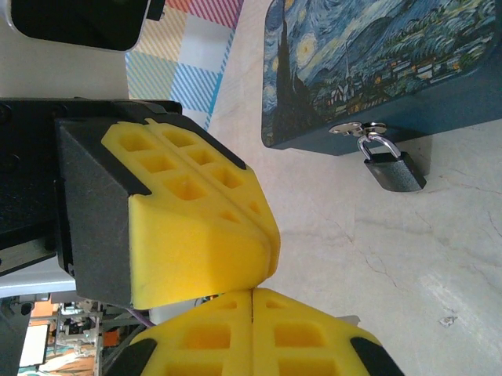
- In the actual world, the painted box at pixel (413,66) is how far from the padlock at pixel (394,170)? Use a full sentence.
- Measured point to point, the painted box at pixel (413,66) and the padlock at pixel (394,170) are 8 centimetres apart.
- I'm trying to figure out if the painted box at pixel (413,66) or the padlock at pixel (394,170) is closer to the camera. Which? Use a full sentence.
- Depth-wise, of the painted box at pixel (413,66) and the padlock at pixel (394,170), the nearer is the painted box.
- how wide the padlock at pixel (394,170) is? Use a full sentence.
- The physical width of the padlock at pixel (394,170) comes out to 3 centimetres.
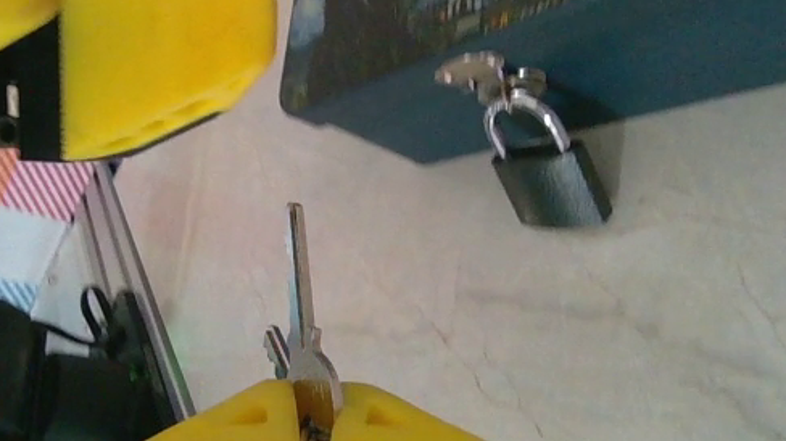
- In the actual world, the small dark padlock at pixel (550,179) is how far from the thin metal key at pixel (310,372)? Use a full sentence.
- Measured point to point, the small dark padlock at pixel (550,179) and the thin metal key at pixel (310,372) are 14 centimetres apart.
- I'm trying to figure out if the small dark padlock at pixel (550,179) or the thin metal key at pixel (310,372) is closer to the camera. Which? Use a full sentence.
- Depth-wise, of the small dark padlock at pixel (550,179) and the thin metal key at pixel (310,372), the nearer is the thin metal key.
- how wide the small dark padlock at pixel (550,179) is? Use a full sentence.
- The physical width of the small dark padlock at pixel (550,179) comes out to 3 centimetres.
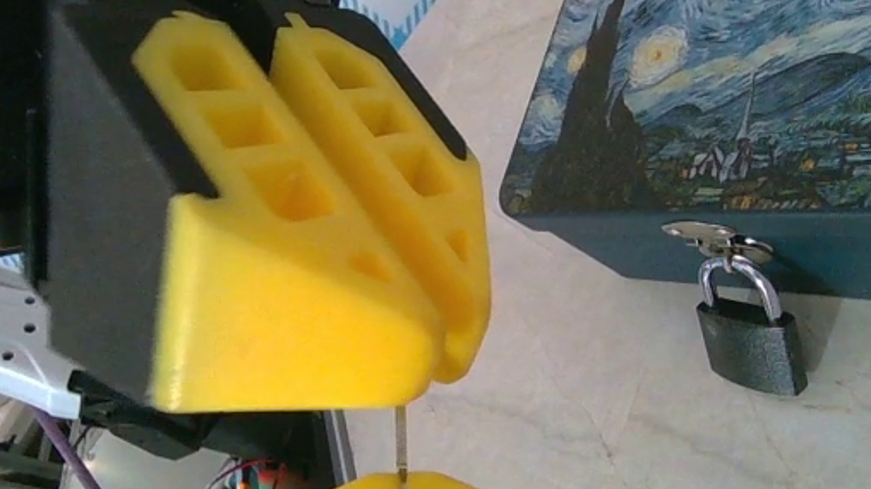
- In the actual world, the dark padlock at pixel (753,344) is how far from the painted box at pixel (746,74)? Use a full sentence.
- Measured point to point, the dark padlock at pixel (753,344) and the painted box at pixel (746,74) are 9 centimetres apart.
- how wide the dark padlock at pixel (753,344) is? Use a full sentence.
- The physical width of the dark padlock at pixel (753,344) comes out to 3 centimetres.
